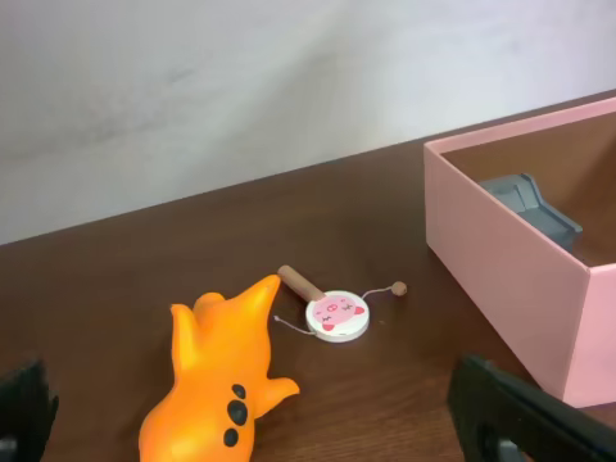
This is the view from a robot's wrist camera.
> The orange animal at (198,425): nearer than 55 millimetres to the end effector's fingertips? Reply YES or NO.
NO
